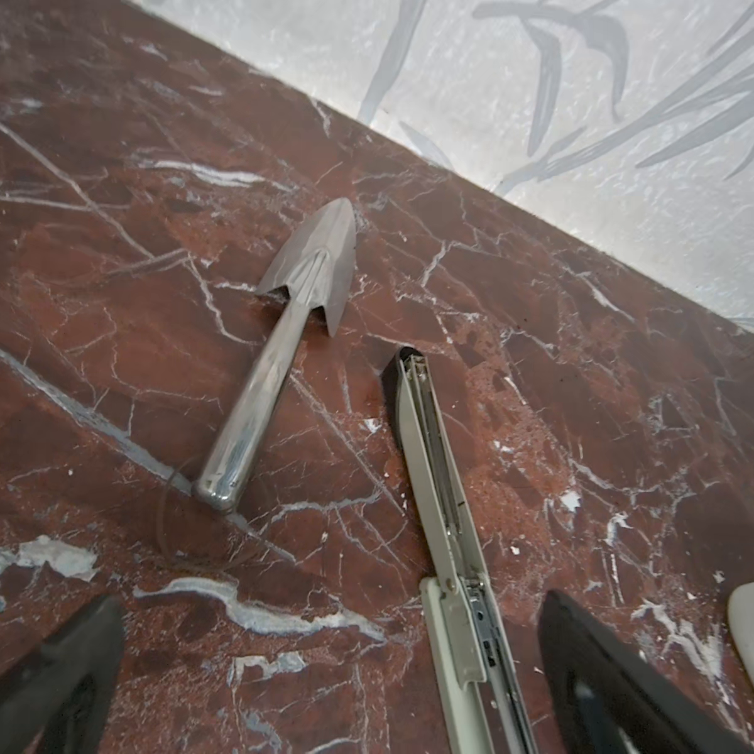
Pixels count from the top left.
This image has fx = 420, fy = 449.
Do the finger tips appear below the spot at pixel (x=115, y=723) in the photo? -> No
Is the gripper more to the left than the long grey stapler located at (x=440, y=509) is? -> Yes
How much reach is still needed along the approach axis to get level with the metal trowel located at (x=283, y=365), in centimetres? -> 16.2 centimetres
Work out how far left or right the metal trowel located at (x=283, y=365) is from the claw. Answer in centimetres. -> Left 2.4 centimetres
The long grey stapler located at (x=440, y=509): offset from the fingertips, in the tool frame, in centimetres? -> Right 6.6 centimetres, down 8.6 centimetres, forward 12.3 centimetres
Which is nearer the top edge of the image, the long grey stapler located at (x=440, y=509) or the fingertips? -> The long grey stapler located at (x=440, y=509)
